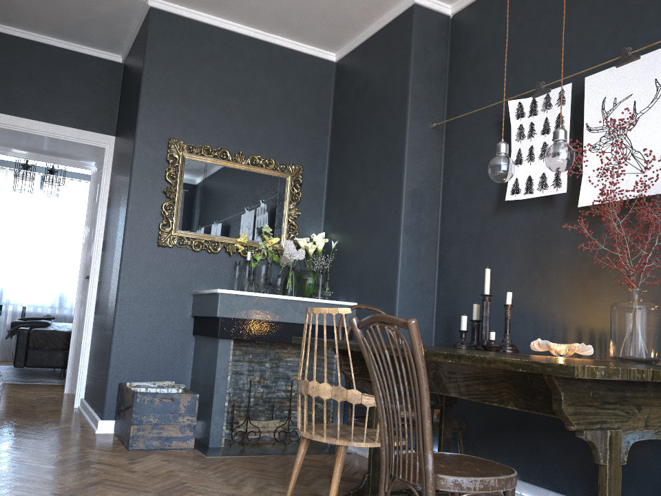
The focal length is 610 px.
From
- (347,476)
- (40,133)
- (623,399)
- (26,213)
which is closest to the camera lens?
(623,399)

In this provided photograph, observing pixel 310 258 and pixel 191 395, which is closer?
pixel 191 395

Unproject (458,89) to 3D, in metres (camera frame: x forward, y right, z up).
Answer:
(4.01, 0.84, 1.04)

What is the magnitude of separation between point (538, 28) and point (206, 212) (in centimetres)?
246

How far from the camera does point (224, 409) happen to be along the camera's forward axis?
12.4ft

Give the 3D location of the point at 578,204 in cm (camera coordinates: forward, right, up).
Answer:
(288, 116, 20)

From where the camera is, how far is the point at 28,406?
15.7ft

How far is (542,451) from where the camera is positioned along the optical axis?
3016 millimetres

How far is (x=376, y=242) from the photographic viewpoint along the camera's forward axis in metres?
4.10

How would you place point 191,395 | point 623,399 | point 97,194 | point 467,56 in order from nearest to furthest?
1. point 623,399
2. point 191,395
3. point 467,56
4. point 97,194

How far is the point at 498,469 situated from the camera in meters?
1.76

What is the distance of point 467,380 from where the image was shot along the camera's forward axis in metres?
2.09

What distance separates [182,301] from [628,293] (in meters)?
2.83

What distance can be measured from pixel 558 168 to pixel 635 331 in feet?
2.24

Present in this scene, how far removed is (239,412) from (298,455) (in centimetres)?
211

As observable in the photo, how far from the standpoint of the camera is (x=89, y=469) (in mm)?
2984

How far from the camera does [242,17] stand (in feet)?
14.8

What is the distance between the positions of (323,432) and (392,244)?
1808mm

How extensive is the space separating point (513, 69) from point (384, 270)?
1437mm

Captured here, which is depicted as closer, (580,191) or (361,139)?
(580,191)

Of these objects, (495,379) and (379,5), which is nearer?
(495,379)

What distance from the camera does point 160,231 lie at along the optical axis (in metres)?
4.21

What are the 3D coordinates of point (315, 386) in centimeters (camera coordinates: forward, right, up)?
(226, -5, -52)
